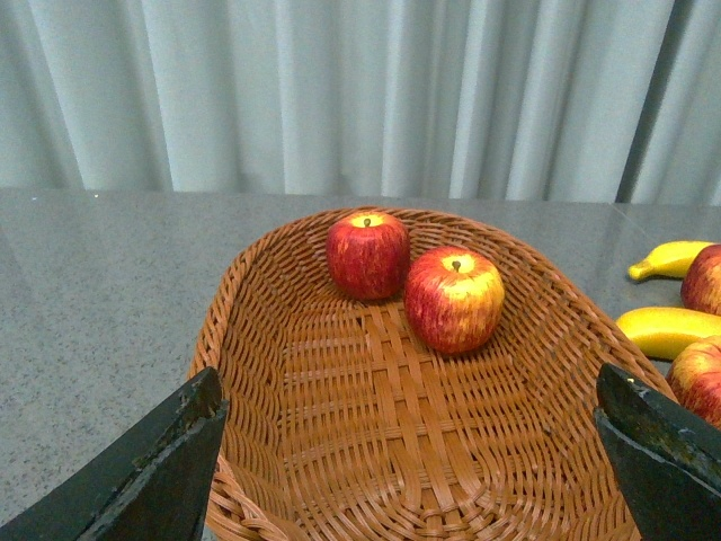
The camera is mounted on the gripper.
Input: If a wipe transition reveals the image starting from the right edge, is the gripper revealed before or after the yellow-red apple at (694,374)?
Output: after
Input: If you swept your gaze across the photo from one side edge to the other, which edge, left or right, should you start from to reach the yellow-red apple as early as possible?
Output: right
